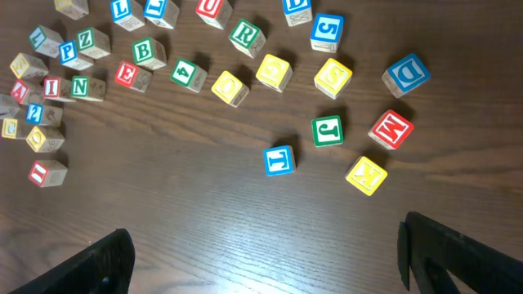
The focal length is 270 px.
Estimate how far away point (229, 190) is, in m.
0.34
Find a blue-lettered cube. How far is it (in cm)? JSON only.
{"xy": [279, 155], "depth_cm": 29.4}
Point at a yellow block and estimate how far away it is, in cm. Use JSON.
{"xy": [365, 175], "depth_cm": 27.0}
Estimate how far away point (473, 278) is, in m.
0.06
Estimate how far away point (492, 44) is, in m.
0.27
